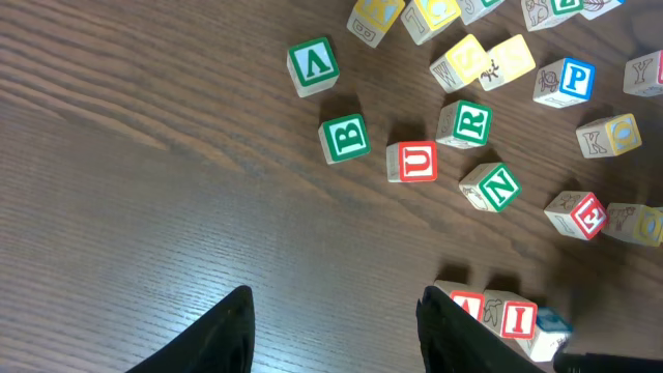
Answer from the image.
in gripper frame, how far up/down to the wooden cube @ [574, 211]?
In gripper coordinates, the vertical correction needed to align with the wooden cube @ [574, 211] is 6.8 cm down.
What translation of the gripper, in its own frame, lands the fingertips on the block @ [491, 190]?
Measured from the fingertips in the tool frame, the block @ [491, 190] lies 12.4 cm right, 4.6 cm down and 16.6 cm forward.
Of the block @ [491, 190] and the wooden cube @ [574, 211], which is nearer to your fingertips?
In the comparison of the block @ [491, 190] and the wooden cube @ [574, 211], the gripper's nearest is the block.
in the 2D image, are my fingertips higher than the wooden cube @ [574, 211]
No.
